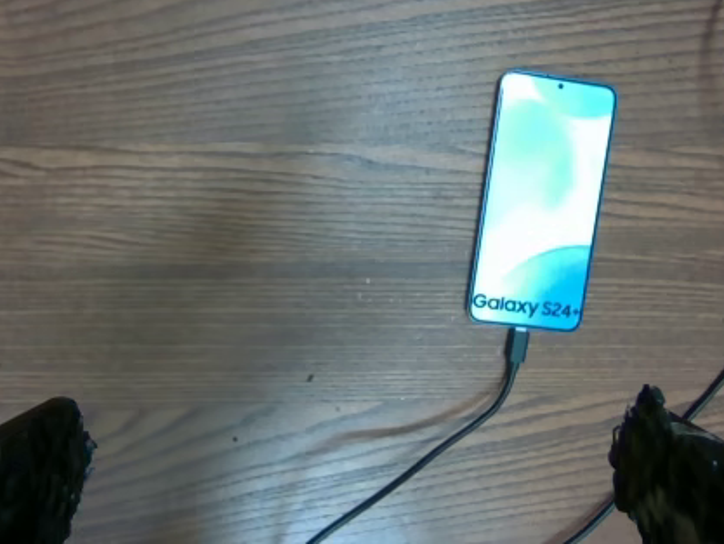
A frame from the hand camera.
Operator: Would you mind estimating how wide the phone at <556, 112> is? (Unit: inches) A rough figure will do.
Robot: approximately 3 in
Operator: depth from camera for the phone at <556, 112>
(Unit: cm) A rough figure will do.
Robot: approximately 35 cm
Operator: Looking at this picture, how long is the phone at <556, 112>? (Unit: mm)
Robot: approximately 157 mm
